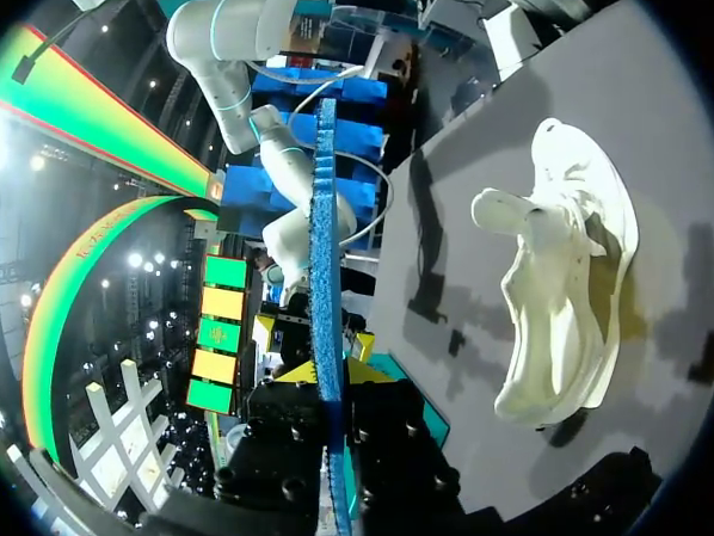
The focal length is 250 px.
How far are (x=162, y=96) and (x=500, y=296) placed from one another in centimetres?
642.2

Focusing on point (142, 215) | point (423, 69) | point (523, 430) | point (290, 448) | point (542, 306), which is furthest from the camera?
point (142, 215)

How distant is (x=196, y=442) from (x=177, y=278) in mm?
5281

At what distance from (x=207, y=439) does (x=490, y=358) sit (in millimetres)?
8690

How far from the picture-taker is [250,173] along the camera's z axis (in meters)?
1.996

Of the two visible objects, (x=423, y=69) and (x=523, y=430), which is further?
(x=423, y=69)

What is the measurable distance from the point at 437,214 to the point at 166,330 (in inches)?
280.26

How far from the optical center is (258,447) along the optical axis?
5.8 centimetres

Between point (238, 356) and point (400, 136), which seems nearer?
point (400, 136)

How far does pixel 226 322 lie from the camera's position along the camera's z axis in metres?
6.030

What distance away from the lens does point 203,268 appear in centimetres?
599.9

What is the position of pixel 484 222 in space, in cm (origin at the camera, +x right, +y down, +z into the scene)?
(9.1, -3.2, 16.2)

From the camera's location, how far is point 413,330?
1.921 ft

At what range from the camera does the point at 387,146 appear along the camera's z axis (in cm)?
291.3

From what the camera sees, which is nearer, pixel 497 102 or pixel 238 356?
pixel 497 102

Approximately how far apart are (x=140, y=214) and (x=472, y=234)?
534.1 centimetres

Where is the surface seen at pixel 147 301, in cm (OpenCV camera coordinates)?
(-481.4, 80.1, 431.8)

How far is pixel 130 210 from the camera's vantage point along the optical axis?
125.32 inches

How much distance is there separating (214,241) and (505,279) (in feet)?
23.421

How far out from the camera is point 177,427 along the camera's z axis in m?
4.822

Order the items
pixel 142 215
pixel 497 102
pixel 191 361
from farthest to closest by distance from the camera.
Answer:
pixel 191 361, pixel 142 215, pixel 497 102

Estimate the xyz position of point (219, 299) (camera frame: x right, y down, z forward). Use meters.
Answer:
(-3.637, 0.837, 5.959)

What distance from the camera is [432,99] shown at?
2.231 m
